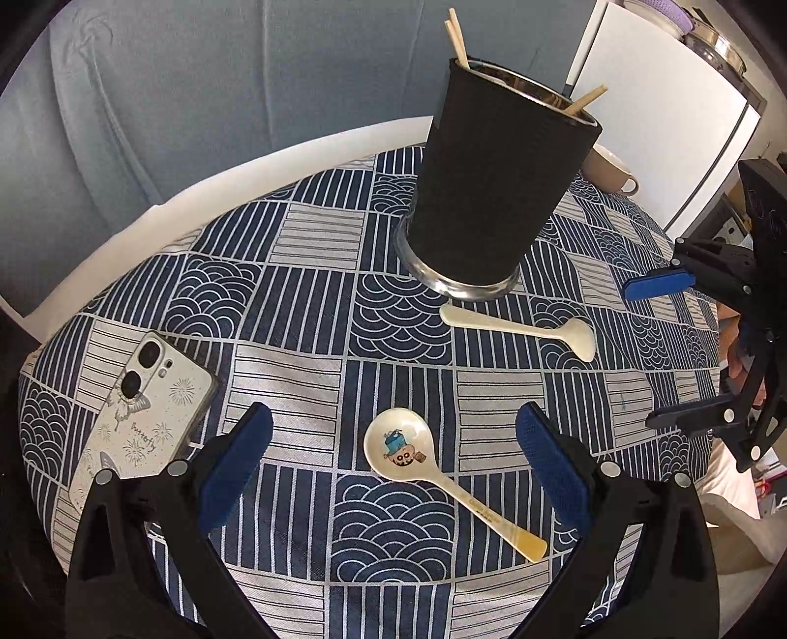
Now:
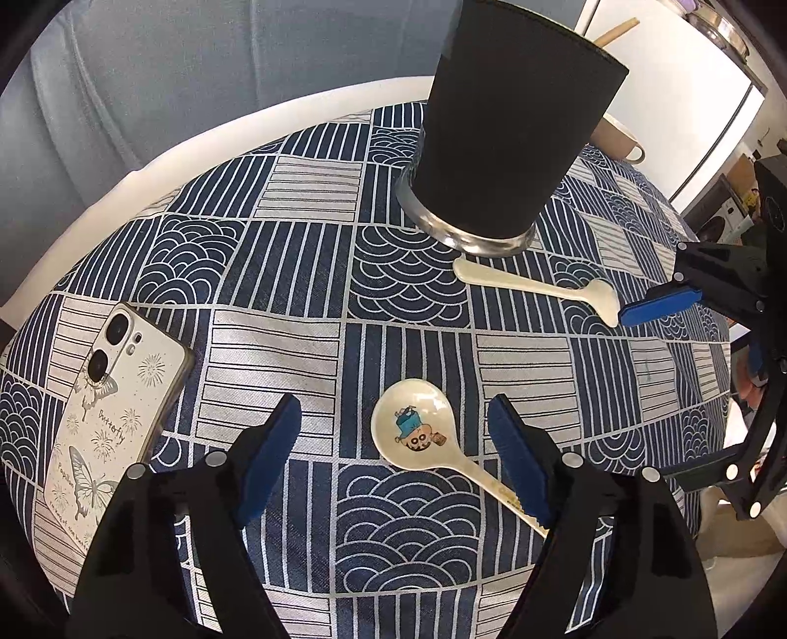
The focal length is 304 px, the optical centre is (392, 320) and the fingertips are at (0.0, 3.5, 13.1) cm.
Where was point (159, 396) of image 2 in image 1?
[188, 414]
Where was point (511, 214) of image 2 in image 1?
[493, 262]
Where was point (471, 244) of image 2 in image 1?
[457, 290]
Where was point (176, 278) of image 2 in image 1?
[201, 314]
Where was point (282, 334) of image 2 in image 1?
[293, 368]
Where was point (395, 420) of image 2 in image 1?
[384, 440]
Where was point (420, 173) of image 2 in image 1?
[414, 227]
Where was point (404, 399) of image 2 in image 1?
[392, 424]
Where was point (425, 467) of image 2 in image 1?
[408, 480]
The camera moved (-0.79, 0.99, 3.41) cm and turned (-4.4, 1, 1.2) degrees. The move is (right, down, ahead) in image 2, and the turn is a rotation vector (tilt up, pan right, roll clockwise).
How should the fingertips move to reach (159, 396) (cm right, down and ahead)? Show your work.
In image 1: (188, 414)
Lens distortion: too large to triangulate
Estimated depth ≈ 11.8 cm
Right of the camera ≈ -12.0 cm
Down from the camera ≈ 3.9 cm
Offset = (right, down, depth) − fingertips = (-12.0, 3.9, 11.8) − (0.0, 3.5, 13.1) = (-12.0, 0.4, -1.3) cm
Between the fingers? no
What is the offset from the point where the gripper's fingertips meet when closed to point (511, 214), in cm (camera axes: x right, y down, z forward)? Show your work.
In image 1: (493, 262)
Lens distortion: too large to triangulate
Estimated depth ≈ 17.9 cm
Right of the camera ≈ 7.8 cm
Down from the camera ≈ -6.9 cm
Offset = (right, down, depth) − fingertips = (7.8, -6.9, 17.9) − (0.0, 3.5, 13.1) = (7.8, -10.4, 4.8) cm
Between the fingers? no
